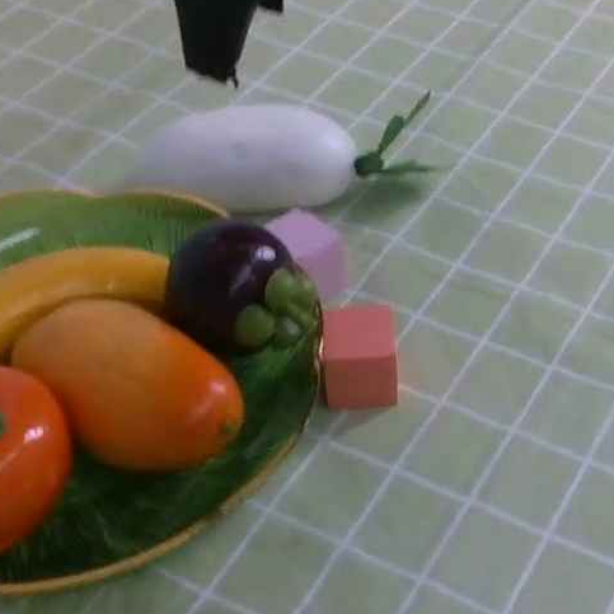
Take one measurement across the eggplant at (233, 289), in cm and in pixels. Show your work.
Actual size: about 6.9 cm
Edge pixels: (184, 240), (289, 345)
Size in the image = sqrt((289 - 184)^2 + (345 - 240)^2) = 148 px
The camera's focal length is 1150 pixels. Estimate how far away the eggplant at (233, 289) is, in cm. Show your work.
Distance from the camera = focal length * actual size / size in the image = 1150 * 6.9 / 148 = 53.6 cm
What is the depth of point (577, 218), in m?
0.66
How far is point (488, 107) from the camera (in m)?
0.74
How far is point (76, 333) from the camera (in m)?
0.51
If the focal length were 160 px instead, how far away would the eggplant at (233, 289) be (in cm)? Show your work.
Distance from the camera = focal length * actual size / size in the image = 160 * 6.9 / 148 = 7.5 cm
